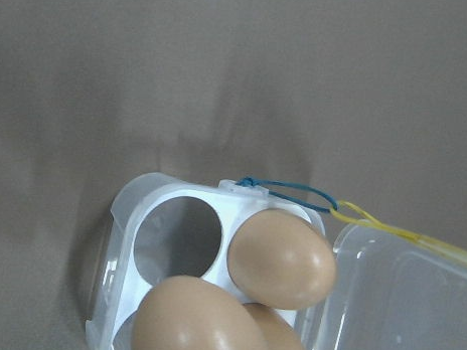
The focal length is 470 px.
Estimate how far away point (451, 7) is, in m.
0.292
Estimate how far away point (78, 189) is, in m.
0.215
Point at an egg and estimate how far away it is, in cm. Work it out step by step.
Location: (193, 327)
Endpoints: (134, 323), (256, 323)
Apparent size = 256 - 134 = 122 px
Actual size ≈ 4.1 cm
Distance from the camera = focal length * actual size / apparent size = 470 * 4.1 / 122 = 15.8 cm
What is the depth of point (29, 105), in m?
0.203
